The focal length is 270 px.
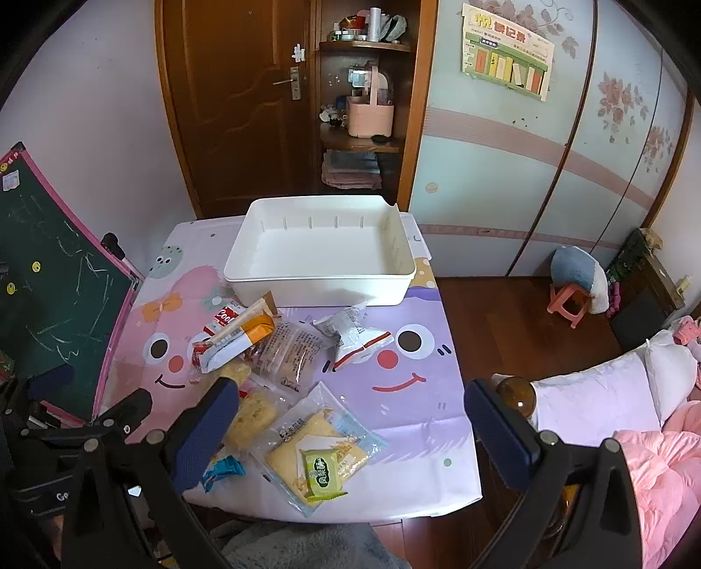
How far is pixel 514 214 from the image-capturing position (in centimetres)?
108.7

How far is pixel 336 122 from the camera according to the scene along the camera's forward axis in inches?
41.02

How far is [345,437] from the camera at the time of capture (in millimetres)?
326

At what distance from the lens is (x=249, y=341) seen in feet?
1.17

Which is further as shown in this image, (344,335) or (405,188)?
(405,188)

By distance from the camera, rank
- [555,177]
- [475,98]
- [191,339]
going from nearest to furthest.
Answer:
[191,339] → [475,98] → [555,177]

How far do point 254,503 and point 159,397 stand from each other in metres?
0.23

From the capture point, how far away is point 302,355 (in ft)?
1.20

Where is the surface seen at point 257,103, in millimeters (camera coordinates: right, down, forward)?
(-492, -1042, 1061)

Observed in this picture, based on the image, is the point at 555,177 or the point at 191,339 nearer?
the point at 191,339

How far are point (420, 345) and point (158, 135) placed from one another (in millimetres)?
1631

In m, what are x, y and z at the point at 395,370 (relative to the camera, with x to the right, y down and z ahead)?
(0.068, 0.107, 0.399)

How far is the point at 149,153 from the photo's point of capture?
37.16 inches

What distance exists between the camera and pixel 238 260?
0.45 metres

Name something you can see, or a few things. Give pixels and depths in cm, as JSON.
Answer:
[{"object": "green packet", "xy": [323, 473], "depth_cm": 27.2}]

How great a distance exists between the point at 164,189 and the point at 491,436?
1.71m

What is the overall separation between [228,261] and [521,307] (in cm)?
153.2

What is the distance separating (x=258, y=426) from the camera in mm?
309
